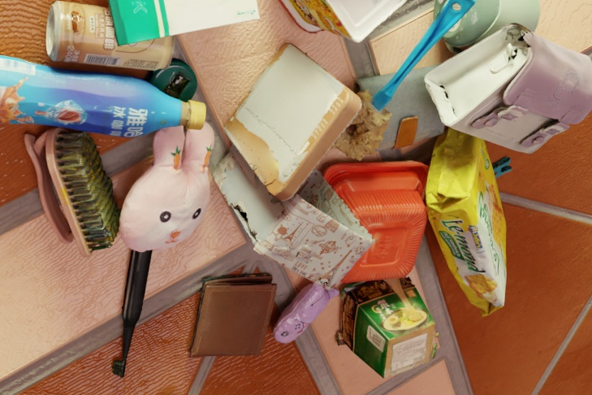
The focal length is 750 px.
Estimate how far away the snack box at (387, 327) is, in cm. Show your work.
Edge pixels: (336, 334), (438, 334)
Physical size across the view ≈ 14.8 cm
Size in the image = 438 − 336 = 102 px
Depth = focal length × physical size / size in the image = 750 × 14.8 / 102 = 108.8 cm
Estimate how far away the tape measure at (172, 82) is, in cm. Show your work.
Edge pixels: (150, 72), (193, 96)
Physical size across the view ≈ 5.3 cm
Size in the image = √((193 − 150)² + (96 − 72)²) = 49 px
Depth = focal length × physical size / size in the image = 750 × 5.3 / 49 = 81.1 cm
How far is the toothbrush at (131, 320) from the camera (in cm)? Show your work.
Edge pixels: (141, 252), (119, 376)
Physical size across the view ≈ 15.6 cm
Size in the image = √((141 − 119)² + (376 − 252)²) = 126 px
Depth = focal length × physical size / size in the image = 750 × 15.6 / 126 = 92.9 cm
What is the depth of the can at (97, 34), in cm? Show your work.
Edge pixels: (46, 30), (173, 43)
Physical size across the view ≈ 12.8 cm
Size in the image = √((173 − 46)² + (43 − 30)²) = 128 px
Depth = focal length × physical size / size in the image = 750 × 12.8 / 128 = 75.0 cm
